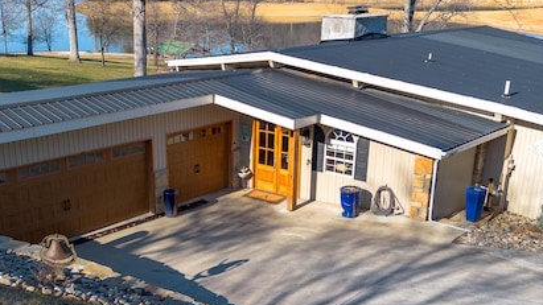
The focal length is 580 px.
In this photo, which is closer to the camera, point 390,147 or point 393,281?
point 393,281

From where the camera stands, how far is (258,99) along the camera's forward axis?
13941 millimetres

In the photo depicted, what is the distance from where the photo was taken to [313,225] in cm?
1356

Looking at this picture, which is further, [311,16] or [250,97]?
[311,16]

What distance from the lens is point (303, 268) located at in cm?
1109

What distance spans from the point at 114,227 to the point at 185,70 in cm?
690

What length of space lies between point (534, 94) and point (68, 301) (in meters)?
11.9

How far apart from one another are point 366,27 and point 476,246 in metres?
10.3

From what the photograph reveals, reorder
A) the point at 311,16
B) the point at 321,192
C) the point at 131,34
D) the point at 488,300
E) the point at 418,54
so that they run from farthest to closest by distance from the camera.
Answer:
1. the point at 311,16
2. the point at 131,34
3. the point at 418,54
4. the point at 321,192
5. the point at 488,300

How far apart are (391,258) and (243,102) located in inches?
194

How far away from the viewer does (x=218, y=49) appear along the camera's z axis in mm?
46371

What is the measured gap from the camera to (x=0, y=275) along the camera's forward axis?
8185 millimetres

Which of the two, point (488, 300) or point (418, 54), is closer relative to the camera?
point (488, 300)

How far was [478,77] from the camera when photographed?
15.9 m

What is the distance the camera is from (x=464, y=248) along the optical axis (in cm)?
1227

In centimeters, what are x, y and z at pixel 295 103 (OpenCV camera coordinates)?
(56, -116, 1399)

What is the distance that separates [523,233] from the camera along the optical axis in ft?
43.5

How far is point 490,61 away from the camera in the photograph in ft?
59.3

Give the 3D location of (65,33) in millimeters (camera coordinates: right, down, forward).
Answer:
(-26157, -15100, 72617)

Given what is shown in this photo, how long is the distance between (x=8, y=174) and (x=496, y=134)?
34.9 feet

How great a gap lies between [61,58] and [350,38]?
25.5m

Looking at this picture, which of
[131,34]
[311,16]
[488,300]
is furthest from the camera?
[311,16]

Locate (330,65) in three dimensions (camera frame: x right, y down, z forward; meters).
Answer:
(1.53, -2.27, 15.39)
